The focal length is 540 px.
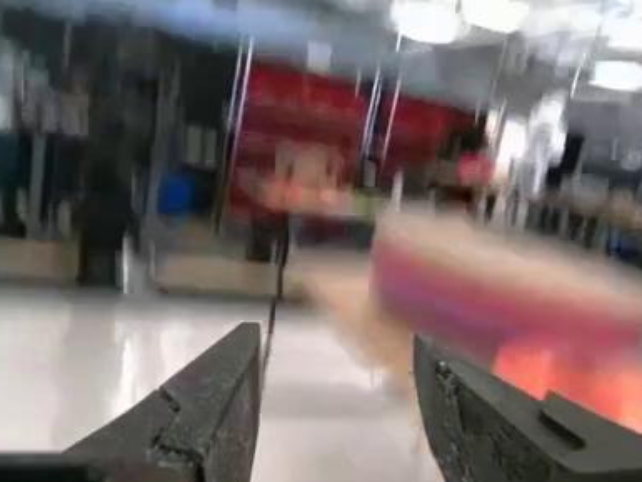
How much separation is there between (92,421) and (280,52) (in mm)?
3708

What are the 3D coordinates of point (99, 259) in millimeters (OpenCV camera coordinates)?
(-292, 24, 687)

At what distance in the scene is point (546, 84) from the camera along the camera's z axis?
429.5 cm

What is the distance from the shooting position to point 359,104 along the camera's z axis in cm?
397.5

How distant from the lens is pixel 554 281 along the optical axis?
32.1 cm

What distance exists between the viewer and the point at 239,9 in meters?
3.731

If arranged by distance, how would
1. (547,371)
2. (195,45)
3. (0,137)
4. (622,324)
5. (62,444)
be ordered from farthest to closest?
(195,45) > (0,137) > (62,444) > (622,324) > (547,371)

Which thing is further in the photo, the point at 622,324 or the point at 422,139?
the point at 422,139

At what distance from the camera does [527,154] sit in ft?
10.815

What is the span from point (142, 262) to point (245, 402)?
2.405 feet

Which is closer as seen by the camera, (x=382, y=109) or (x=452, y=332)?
(x=452, y=332)

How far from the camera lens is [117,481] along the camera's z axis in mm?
39

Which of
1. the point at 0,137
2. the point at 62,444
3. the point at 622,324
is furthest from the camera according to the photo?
the point at 0,137

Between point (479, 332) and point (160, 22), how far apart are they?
12.676 feet

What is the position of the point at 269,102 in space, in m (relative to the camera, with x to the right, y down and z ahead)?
(-0.376, -0.985, 3.845)

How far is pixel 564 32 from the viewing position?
166.91 inches

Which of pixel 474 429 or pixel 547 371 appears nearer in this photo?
pixel 474 429

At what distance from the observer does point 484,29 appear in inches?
161.72

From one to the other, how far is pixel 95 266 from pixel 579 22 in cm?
452.1

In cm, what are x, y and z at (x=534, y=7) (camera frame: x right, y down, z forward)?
(157.3, -173.2, 415.0)

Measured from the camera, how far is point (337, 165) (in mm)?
3606

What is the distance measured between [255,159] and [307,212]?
1.067m

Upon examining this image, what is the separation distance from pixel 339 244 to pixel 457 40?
193.0 centimetres
